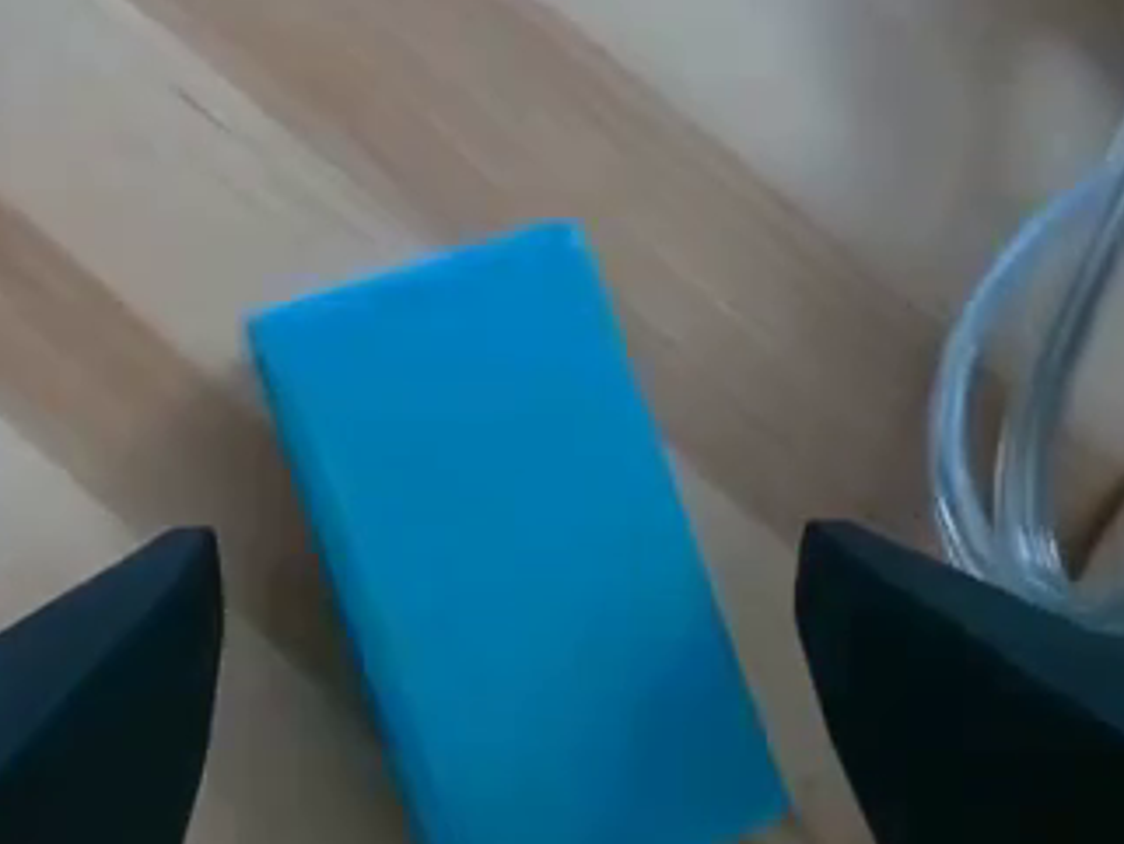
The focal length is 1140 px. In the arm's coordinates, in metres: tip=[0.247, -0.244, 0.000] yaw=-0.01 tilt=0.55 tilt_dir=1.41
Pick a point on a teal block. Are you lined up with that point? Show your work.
Teal block: at (505, 583)
Where the gripper would land: (535, 562)
Error right in the picture ≈ -0.004 m
Error up in the picture ≈ -0.002 m
Picture right, in the arm's axes = (cos(yaw), sin(yaw)) = (cos(-0.01), sin(-0.01)) = (1.000, -0.010)
Picture up, in the arm's axes = (-sin(yaw), cos(yaw)) = (0.010, 1.000)
Move = error right × picture right + error up × picture up = -0.004 × (1.000, -0.010) + (-0.002) × (0.010, 1.000) = (-0.004, -0.002) m
Goal = tip + move = (0.247, -0.244) + (-0.004, -0.002) = (0.243, -0.246) m
Distance to move = √((-0.004)² + (-0.002)²) = 0.004 m
Lined up (within 0.02 m)? 0.004 < 0.02, so yes
